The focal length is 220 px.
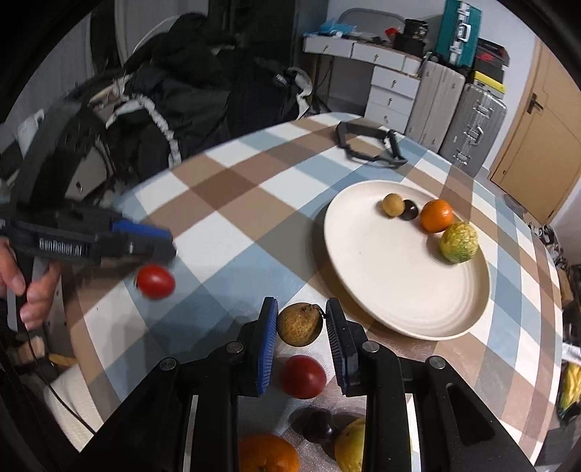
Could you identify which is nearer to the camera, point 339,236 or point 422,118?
point 339,236

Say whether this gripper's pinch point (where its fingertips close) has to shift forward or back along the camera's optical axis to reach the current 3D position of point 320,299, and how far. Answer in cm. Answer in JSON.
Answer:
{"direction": "forward", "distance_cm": 5.4}

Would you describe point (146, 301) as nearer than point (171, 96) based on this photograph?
Yes

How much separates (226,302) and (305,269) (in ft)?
0.250

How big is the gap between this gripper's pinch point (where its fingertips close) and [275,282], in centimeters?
6.5

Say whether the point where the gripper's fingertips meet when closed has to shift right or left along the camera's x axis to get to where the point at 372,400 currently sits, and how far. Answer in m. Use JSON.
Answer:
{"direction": "right", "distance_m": 0.019}

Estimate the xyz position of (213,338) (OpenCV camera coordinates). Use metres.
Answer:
(-0.068, 0.067, 0.154)

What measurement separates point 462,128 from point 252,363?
176.6 cm

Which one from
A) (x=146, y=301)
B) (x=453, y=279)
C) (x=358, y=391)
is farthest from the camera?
(x=453, y=279)

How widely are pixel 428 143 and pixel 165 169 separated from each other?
5.500 ft

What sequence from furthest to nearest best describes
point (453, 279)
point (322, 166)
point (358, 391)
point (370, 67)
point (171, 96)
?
1. point (370, 67)
2. point (171, 96)
3. point (322, 166)
4. point (453, 279)
5. point (358, 391)

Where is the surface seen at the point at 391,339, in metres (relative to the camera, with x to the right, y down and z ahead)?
(0.076, 0.073, 0.165)

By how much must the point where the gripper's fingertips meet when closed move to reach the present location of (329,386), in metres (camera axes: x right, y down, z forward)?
(0.019, 0.062, 0.011)

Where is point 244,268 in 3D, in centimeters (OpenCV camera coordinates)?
(-5.1, 1.6, 19.5)

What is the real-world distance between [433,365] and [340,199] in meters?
0.192

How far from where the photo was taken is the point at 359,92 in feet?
5.667

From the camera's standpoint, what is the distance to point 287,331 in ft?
0.347

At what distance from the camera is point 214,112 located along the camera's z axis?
0.487 metres

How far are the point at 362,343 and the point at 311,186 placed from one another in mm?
230

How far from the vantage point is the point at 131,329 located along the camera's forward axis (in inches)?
5.65

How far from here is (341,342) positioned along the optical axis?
80 millimetres

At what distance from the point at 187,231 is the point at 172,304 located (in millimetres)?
84

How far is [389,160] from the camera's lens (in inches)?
12.33

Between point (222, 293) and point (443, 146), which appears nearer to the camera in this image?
point (222, 293)

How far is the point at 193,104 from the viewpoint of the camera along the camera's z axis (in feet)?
1.486

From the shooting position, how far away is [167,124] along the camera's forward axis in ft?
1.500

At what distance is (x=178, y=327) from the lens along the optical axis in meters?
0.154
